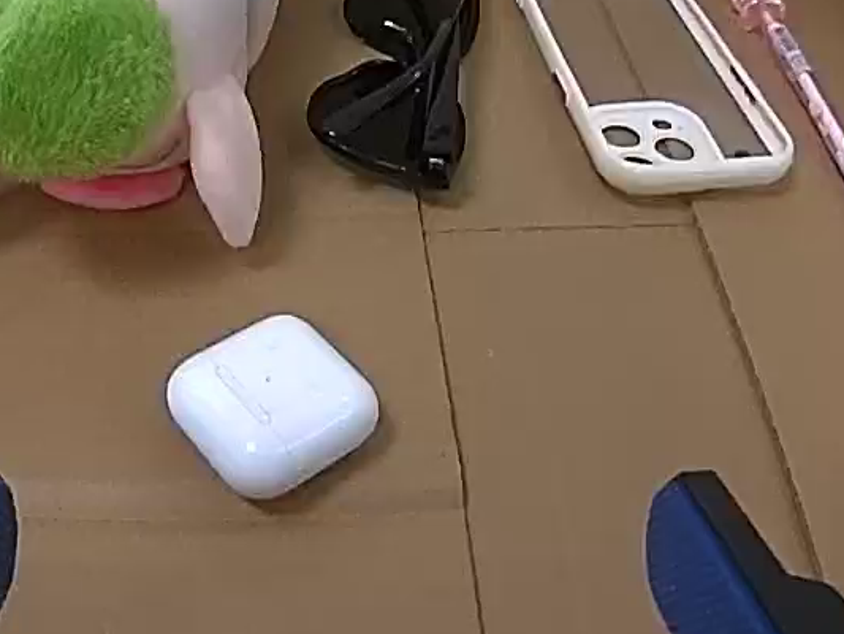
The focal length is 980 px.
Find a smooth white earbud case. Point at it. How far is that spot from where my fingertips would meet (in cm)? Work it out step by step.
Where the fingertips would meet: pixel (327, 459), depth ~ 13.1 cm
Smooth white earbud case: pixel (273, 403), depth ~ 22.7 cm
Ahead = object depth - fingertip depth = 22.7 - 13.1 = 9.6 cm
Right of the fingertips ~ -1.3 cm
Down from the fingertips ~ 1.2 cm
Total distance = sqrt(ahead**2 + right**2 + down**2) = sqrt(9.6**2 + (-1.3)**2 + 1.2**2) = 9.8 cm
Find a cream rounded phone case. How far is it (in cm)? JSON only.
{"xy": [651, 73], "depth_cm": 37.1}
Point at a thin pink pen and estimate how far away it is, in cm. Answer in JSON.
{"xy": [814, 110], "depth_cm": 34.8}
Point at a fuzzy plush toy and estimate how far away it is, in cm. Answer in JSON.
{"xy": [116, 16], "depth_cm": 23.2}
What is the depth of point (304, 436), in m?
0.222
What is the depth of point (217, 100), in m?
0.268
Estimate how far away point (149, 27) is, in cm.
23.9
